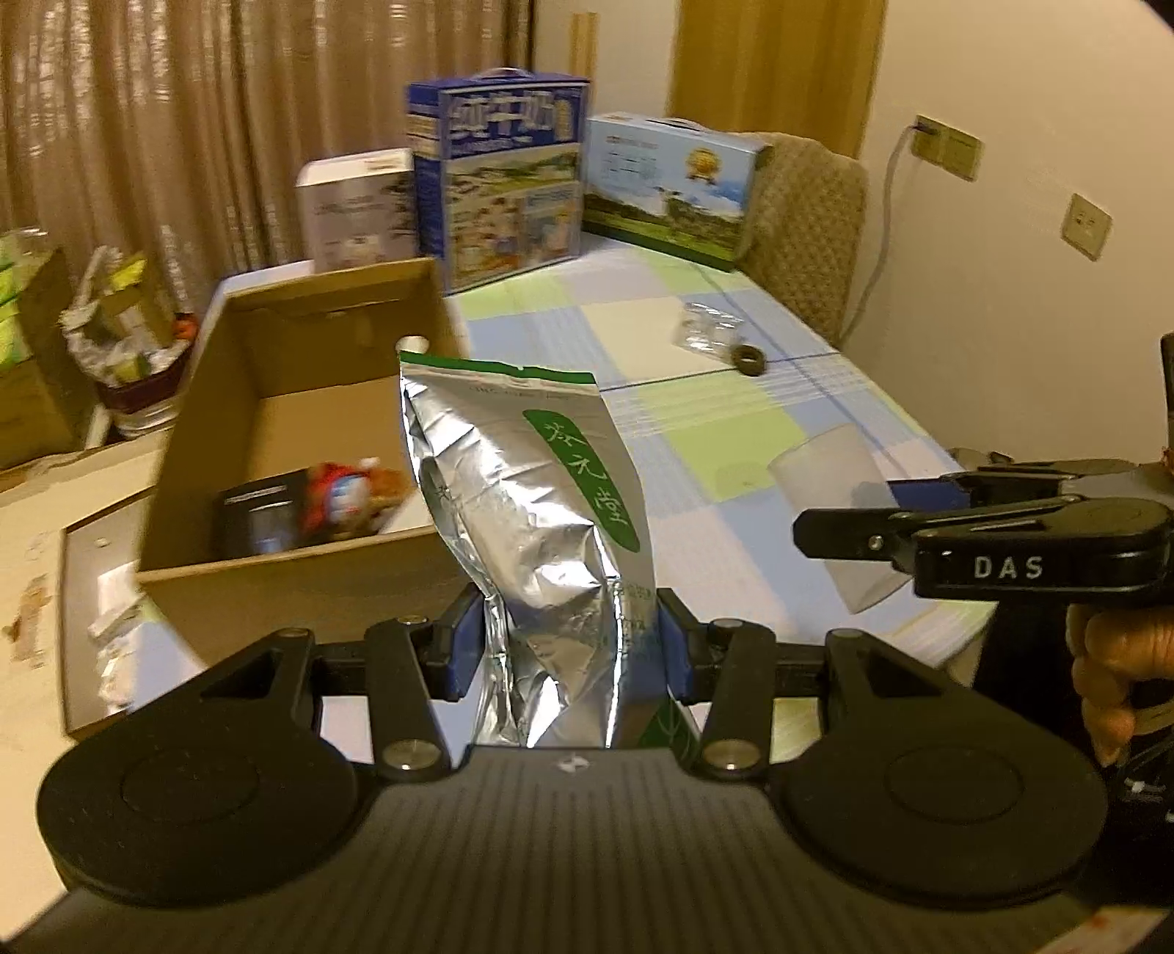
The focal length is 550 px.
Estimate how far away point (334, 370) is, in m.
0.53
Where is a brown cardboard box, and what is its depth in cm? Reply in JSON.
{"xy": [295, 382], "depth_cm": 51.9}
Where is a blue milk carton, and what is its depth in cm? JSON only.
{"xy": [499, 137], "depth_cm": 58.0}
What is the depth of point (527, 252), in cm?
72.7
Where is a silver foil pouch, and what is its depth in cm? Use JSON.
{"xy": [527, 481], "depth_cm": 14.5}
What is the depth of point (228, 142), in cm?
111.6
